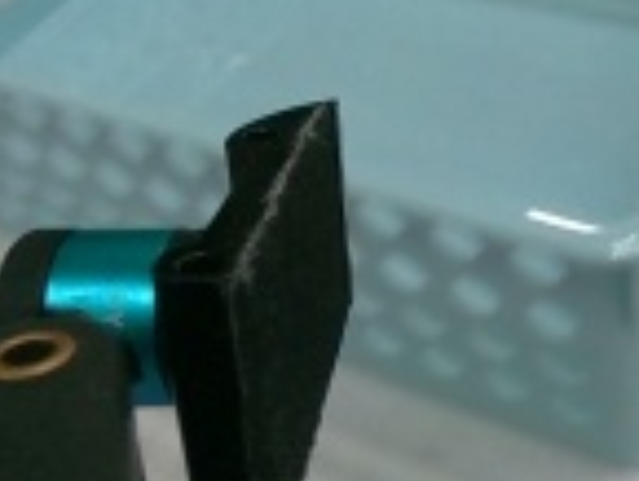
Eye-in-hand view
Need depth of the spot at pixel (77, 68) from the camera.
34.9 cm

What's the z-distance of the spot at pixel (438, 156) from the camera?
26.7 cm

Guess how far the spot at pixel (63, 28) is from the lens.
37.0 cm

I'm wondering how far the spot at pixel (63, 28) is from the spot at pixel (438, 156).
17.0 cm

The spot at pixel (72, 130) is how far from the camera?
21.8 cm

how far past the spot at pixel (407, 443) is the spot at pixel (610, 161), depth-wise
3.5 cm

